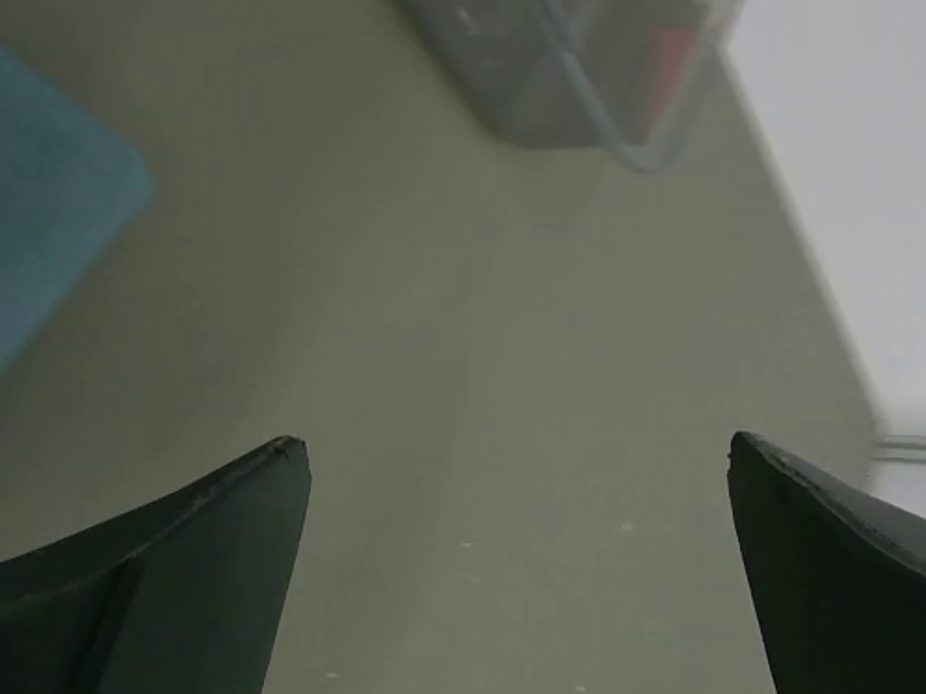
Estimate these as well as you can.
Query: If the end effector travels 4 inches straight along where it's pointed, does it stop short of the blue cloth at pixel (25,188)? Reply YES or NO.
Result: NO
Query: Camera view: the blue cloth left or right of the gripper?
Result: Left
